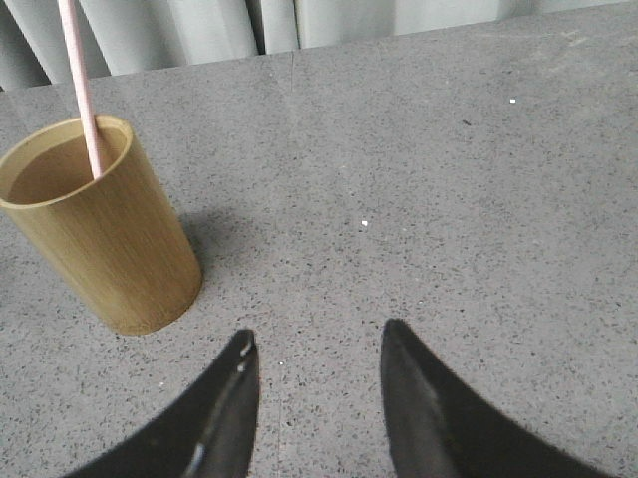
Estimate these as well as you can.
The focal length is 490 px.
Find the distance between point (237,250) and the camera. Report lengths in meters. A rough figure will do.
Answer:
Close to 0.39 m.
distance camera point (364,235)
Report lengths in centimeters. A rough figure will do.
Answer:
38 cm, roughly.
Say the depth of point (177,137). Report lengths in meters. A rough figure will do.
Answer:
Roughly 0.51 m.
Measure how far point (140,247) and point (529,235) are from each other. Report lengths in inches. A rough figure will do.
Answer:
It's about 10 in.
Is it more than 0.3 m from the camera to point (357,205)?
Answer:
yes
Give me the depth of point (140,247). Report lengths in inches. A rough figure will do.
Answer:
About 11 in.
